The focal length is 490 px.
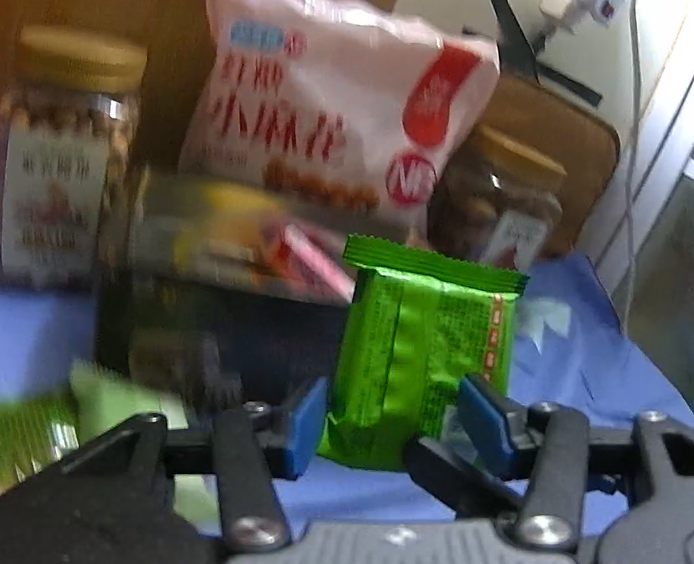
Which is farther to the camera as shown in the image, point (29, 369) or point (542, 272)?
point (542, 272)

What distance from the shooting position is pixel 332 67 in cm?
30.2

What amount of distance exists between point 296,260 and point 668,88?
1.797 ft

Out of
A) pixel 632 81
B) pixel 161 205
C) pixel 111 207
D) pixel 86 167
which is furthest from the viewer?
pixel 632 81

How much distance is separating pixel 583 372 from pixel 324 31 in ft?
1.136

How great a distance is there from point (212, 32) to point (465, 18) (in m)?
0.230

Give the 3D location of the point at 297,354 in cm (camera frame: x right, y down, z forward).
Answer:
(-2.4, 3.5, 23.4)

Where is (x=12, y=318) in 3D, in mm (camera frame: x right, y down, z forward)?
(-198, 22, 238)

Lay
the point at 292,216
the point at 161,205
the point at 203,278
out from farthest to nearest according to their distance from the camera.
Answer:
the point at 292,216 → the point at 161,205 → the point at 203,278

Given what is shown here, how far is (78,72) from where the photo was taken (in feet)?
0.734

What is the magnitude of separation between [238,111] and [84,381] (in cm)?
19.3

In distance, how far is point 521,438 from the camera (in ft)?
0.322

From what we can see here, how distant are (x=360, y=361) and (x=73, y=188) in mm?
207

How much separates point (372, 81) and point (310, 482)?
258 mm

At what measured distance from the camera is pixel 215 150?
312 millimetres

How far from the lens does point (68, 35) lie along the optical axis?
24.3cm

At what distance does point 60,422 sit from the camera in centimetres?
18.2

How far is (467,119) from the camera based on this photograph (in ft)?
1.216

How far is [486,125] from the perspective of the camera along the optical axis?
0.430 metres

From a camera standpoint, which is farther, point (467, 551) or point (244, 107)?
point (244, 107)

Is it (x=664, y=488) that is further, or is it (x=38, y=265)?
(x=38, y=265)

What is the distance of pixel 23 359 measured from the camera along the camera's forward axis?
21.6cm

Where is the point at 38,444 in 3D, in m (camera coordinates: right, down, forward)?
(-0.131, 0.068, 0.168)
